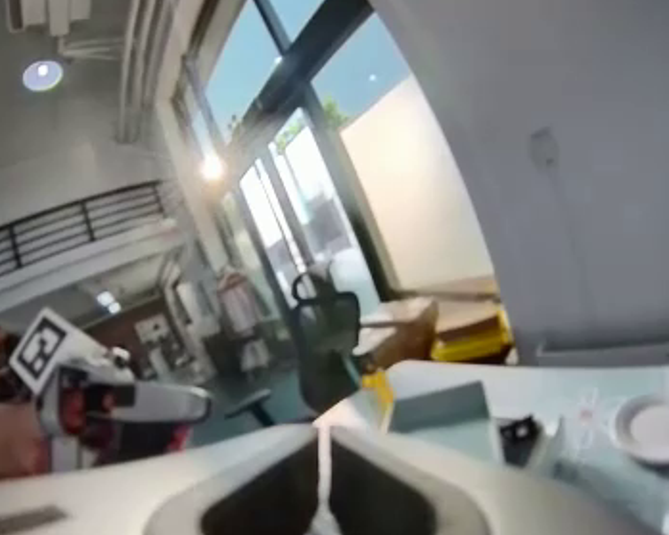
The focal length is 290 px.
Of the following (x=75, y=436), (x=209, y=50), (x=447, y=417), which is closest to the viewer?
(x=75, y=436)

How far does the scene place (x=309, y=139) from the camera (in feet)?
7.479

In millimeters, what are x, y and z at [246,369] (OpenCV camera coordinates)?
(-1166, 1342, 3574)

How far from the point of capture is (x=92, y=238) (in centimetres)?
402.4

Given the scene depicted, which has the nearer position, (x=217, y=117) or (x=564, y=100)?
(x=564, y=100)

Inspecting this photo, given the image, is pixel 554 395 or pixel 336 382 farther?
pixel 336 382

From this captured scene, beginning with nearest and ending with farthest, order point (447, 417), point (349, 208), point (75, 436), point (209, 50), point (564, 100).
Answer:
1. point (75, 436)
2. point (447, 417)
3. point (564, 100)
4. point (349, 208)
5. point (209, 50)

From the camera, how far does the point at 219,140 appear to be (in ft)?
11.208

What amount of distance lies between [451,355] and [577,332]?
0.564 meters

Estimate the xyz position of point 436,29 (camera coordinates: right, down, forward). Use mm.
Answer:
(446, -1033, 1038)

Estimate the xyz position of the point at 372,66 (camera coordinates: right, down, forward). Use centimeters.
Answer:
(25.6, -130.4, 168.0)

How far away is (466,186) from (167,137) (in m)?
4.633

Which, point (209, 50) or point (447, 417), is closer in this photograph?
point (447, 417)

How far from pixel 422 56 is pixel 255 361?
3.577 m

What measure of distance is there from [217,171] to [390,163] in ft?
8.776

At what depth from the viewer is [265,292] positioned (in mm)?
3692

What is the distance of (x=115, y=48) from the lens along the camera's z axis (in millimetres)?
3107

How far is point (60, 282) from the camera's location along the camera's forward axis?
135.14 inches

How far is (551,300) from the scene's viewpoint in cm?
106.9

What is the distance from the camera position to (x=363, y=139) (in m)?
1.937

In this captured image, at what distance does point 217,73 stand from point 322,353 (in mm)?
3656

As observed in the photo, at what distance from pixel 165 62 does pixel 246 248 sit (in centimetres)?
302.8

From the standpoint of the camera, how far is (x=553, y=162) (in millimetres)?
925
